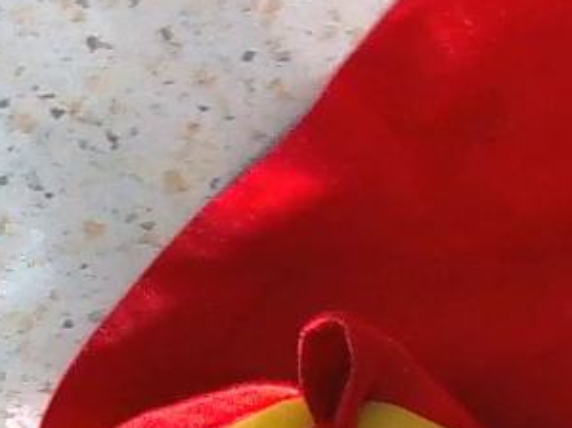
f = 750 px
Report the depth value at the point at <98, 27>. about 131 millimetres
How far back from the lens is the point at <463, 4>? about 138 millimetres
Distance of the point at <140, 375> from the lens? about 147 millimetres
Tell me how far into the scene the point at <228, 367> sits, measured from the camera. about 149 millimetres
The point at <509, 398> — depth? about 160 millimetres
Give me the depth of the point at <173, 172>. about 140 millimetres
